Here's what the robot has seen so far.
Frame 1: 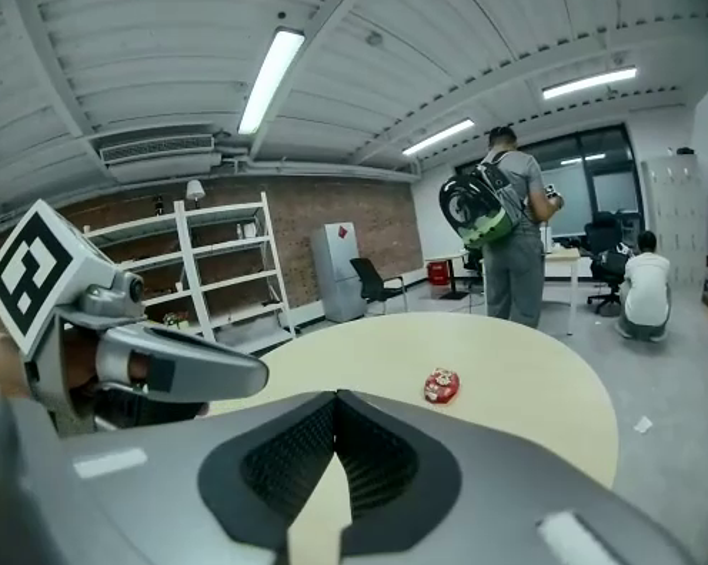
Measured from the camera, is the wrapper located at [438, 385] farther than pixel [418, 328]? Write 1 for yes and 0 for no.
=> 0
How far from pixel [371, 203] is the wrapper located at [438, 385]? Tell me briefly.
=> Just about 4.37 meters.
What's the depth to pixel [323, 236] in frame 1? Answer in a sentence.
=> That's 3.10 meters.
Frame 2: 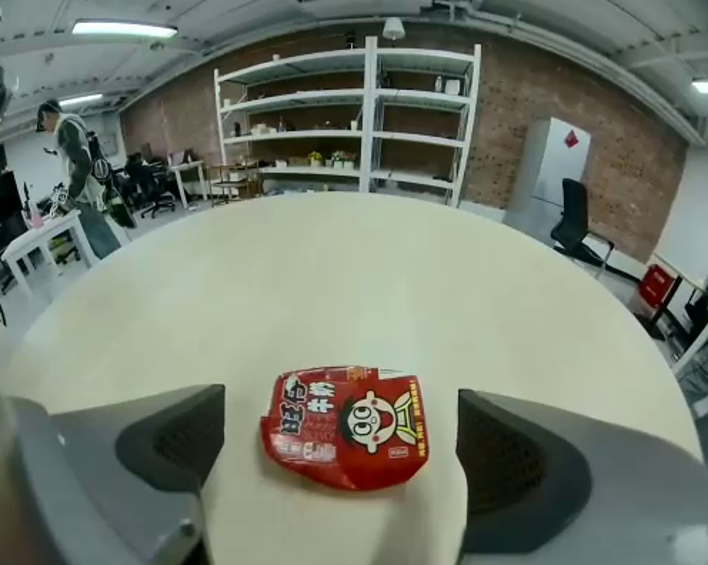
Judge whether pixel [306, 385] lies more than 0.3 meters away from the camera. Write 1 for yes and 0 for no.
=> 0
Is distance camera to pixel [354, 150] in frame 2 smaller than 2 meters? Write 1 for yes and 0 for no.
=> 0
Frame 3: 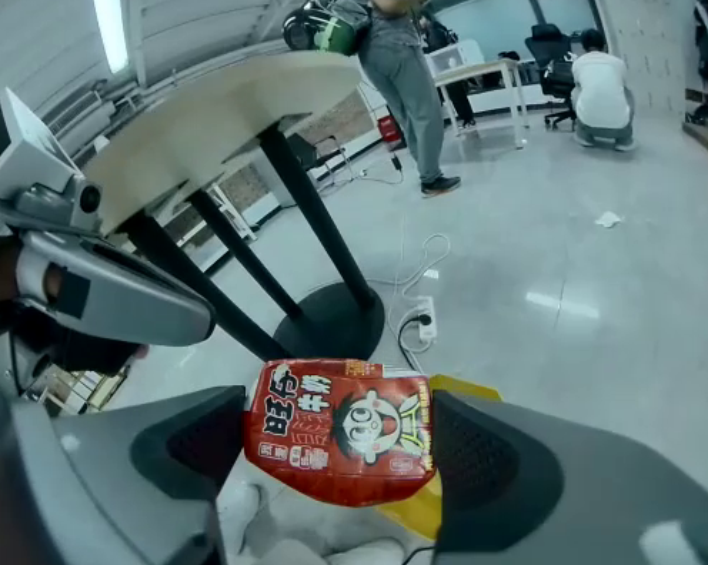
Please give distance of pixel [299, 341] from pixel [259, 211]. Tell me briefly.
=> ~2.98 meters
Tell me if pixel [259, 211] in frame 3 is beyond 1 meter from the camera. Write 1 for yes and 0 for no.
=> 1
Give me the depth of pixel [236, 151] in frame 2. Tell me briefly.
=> Looks like 3.00 meters.
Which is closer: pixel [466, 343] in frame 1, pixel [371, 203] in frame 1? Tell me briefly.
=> Going with pixel [466, 343] in frame 1.
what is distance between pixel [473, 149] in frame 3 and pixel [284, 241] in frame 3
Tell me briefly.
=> approx 2.12 meters
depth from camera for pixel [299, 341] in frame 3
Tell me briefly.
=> About 0.94 meters.
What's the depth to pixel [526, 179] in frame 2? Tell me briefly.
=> 1.98 meters from the camera.
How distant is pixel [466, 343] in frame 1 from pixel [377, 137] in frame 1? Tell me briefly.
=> Approximately 3.66 meters.
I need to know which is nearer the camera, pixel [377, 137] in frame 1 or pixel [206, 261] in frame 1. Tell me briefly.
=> Should be pixel [206, 261] in frame 1.
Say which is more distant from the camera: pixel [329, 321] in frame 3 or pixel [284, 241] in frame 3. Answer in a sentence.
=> Pixel [284, 241] in frame 3 is further.
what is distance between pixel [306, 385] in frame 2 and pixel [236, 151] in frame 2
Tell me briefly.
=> approx 4.12 meters
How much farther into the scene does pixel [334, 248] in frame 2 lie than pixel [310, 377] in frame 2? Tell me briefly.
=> About 0.20 meters.
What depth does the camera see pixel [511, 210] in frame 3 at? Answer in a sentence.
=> I'd estimate 0.97 meters.
